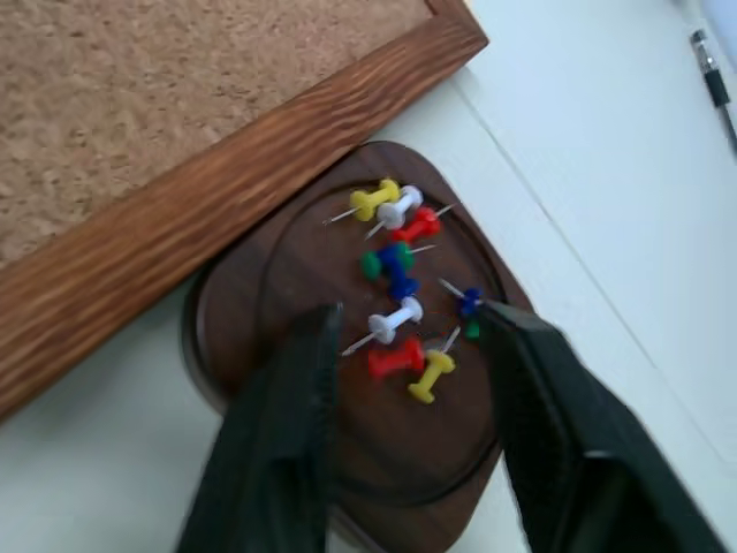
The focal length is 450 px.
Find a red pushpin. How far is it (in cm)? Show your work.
Location: (410, 356)
Endpoints: (367, 362), (424, 353)
Size in the image = √((424 - 367)² + (362 - 353)²) = 58 px
Real size ≈ 1.6 cm
Depth = focal length · real size / size in the image = 450 · 1.6 / 58 = 12.4 cm
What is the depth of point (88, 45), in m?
0.089
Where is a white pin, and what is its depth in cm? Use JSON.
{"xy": [382, 327], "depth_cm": 11.7}
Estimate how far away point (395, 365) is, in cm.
11.8
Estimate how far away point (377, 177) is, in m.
0.129
